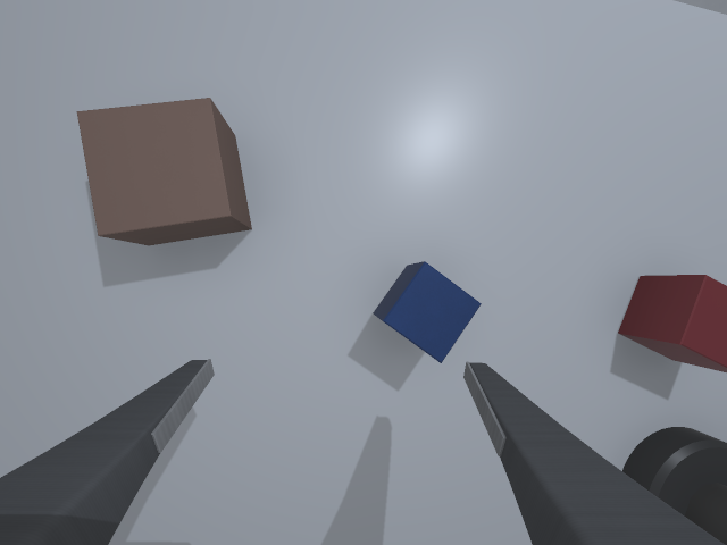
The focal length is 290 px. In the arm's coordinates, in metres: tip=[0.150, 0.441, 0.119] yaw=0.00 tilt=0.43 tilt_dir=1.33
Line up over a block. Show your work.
Block: pixel (427, 309)
Going straight down, the gripper lands at: (336, 339)
Offset right in the image ~ 0.044 m
Offset up in the image ~ 0.022 m
Image right, in the arm's axes = (cos(yaw), sin(yaw)) = (cos(0.00), sin(0.00)) = (1.000, 0.000)
Image up, in the arm's axes = (-sin(yaw), cos(yaw)) = (0.000, 1.000)
Move = offset right * image right + offset up * image up = 0.044 * (1.000, 0.000) + 0.022 * (0.000, 1.000) = (0.044, 0.022) m
Goal = tip + move = (0.150, 0.441) + (0.044, 0.022) = (0.194, 0.463) m
Length of the move = sqrt(0.044**2 + 0.022**2) = 0.049 m
Lined up before moving (within 0.02 m)? 0.049 >= 0.02, so no
